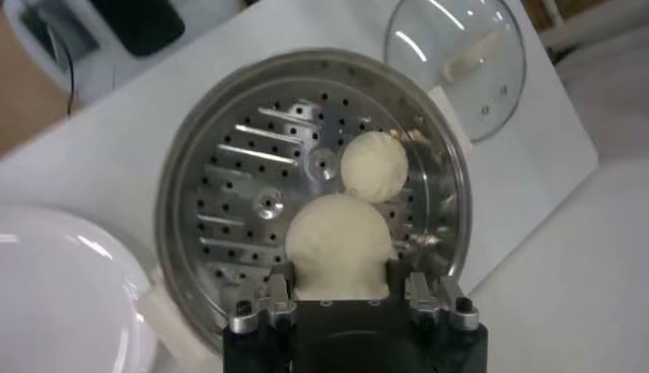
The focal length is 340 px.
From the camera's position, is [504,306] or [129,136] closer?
[129,136]

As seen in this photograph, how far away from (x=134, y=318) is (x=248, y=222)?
0.24 metres

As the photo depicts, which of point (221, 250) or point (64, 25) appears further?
point (64, 25)

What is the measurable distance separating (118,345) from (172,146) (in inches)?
13.28

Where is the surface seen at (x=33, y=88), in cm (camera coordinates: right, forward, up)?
(-90.4, 102.0, 32.1)

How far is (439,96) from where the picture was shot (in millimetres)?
357

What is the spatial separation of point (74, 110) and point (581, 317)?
1.23m

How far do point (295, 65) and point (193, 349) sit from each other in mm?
271

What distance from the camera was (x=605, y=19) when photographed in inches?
39.72

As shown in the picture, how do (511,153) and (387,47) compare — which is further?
(511,153)

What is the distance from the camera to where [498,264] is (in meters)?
0.61

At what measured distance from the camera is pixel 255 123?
34.9 cm

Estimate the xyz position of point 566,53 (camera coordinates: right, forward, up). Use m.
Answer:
(0.831, 1.147, 0.485)

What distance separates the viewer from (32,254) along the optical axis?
16.31 inches

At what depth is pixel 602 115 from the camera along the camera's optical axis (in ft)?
2.74

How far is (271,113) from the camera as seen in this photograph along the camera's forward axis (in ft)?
1.16

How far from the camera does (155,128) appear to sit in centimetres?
46.2

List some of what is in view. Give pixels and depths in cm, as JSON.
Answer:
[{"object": "baozi", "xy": [373, 165], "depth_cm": 33.8}, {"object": "white plate", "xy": [60, 293], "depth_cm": 42.6}]
